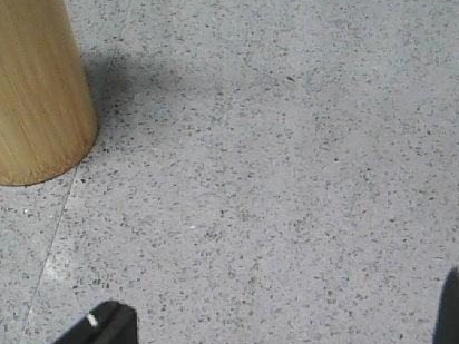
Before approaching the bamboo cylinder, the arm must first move 0.127 meters to the left and 0.029 meters up.
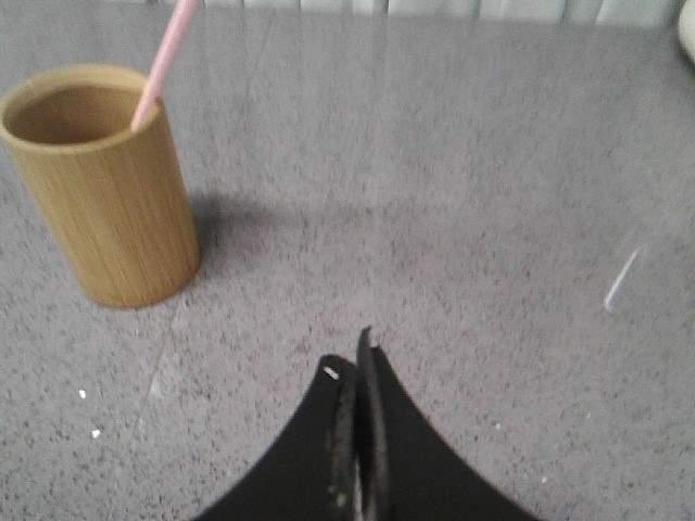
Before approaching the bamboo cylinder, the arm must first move 0.125 meters to the left and 0.007 meters up.
